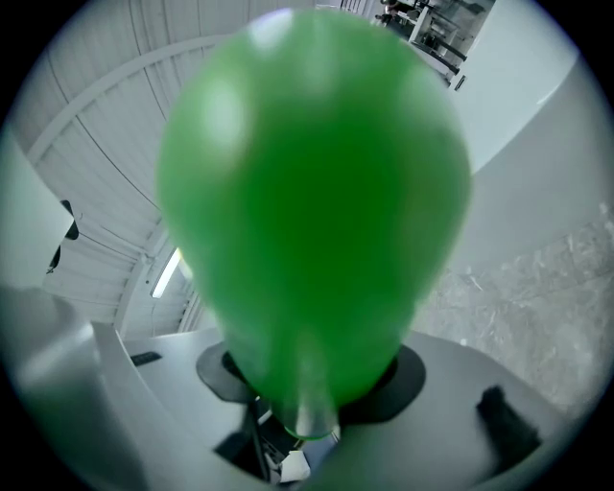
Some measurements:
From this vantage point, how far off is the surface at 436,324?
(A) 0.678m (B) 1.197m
(A)
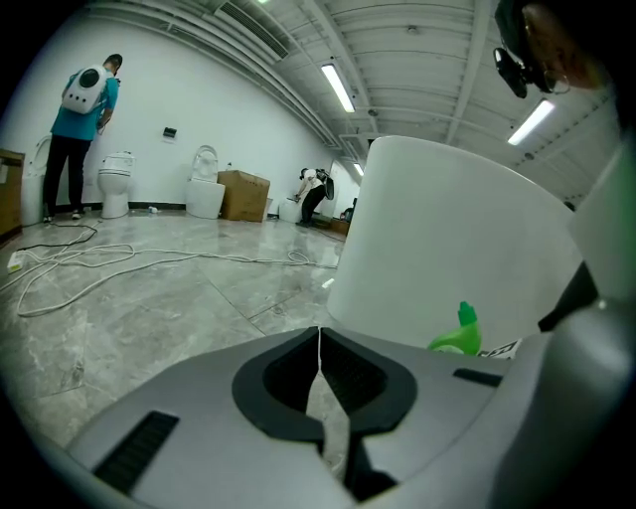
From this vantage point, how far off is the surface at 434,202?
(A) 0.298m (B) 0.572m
(A)
